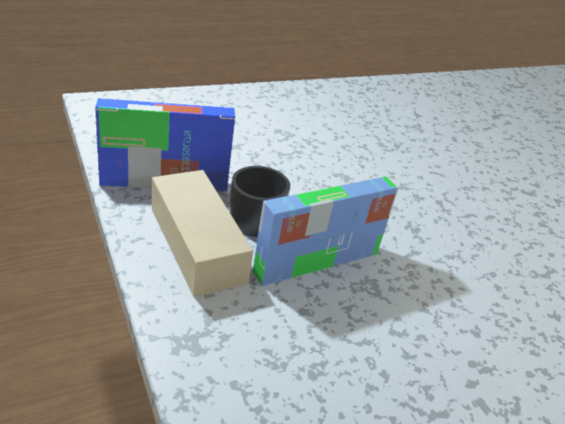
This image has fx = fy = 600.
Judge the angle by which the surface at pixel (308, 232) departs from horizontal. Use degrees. 90
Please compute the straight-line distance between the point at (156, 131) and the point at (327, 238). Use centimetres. 24.6
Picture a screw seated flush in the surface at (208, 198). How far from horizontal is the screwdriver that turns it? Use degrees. 90
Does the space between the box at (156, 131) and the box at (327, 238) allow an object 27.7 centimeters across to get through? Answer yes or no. No
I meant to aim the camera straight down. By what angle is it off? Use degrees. 53
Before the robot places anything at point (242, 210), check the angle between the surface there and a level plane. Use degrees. 88
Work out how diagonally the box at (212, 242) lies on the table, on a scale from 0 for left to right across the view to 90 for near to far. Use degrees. 64
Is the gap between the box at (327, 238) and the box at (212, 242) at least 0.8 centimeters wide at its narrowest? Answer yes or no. Yes
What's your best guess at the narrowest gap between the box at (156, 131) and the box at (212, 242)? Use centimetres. 2.4
